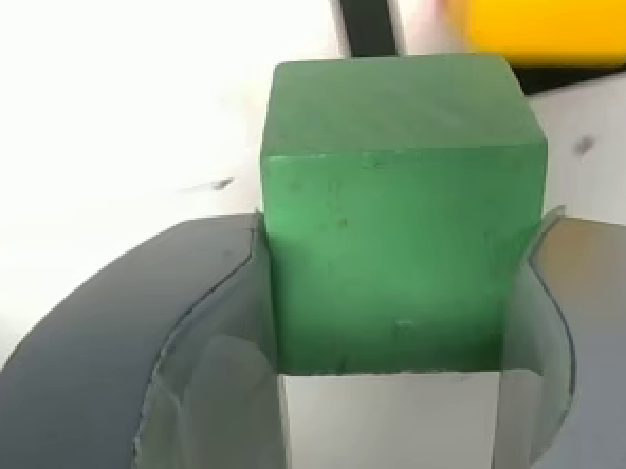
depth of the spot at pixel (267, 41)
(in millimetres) approx. 278 mm
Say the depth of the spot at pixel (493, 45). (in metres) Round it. approx. 0.20 m
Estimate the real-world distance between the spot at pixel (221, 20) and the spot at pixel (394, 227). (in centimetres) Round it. approx. 18 cm
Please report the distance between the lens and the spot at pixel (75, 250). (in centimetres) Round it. approx. 31 cm
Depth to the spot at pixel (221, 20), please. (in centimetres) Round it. approx. 27 cm
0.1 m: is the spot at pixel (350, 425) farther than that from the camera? yes
